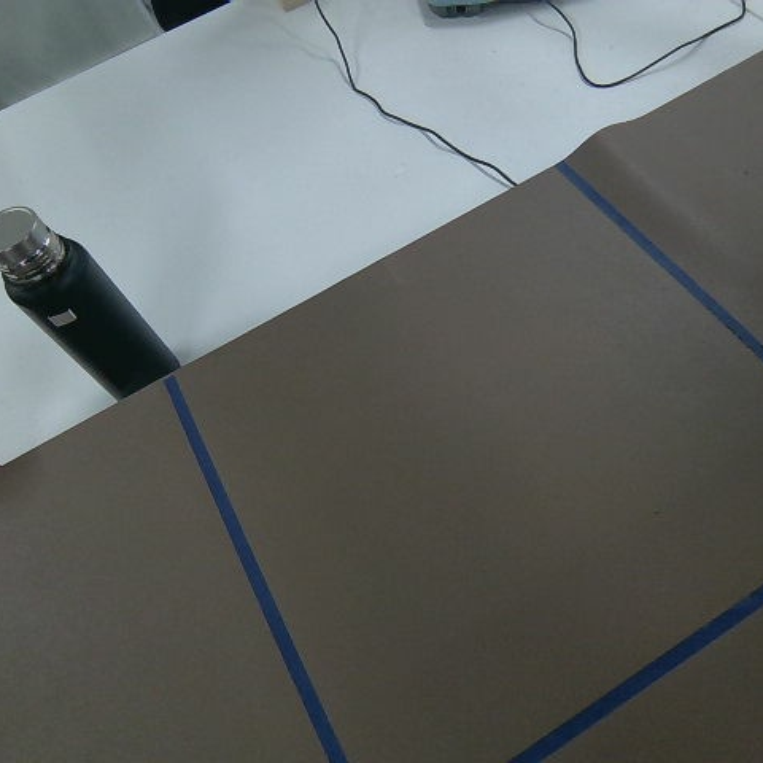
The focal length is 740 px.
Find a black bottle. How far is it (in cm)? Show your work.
Location: (54, 278)
Opposite edges: (46, 331), (104, 273)
Size in the image = √((104 − 46)² + (331 − 273)²) = 82 px
Actual size ≈ 6.6 cm
Depth = focal length × actual size / size in the image = 740 × 6.6 / 82 = 59.6 cm
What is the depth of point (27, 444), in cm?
75.6
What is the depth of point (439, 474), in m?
0.544
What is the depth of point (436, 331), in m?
0.611
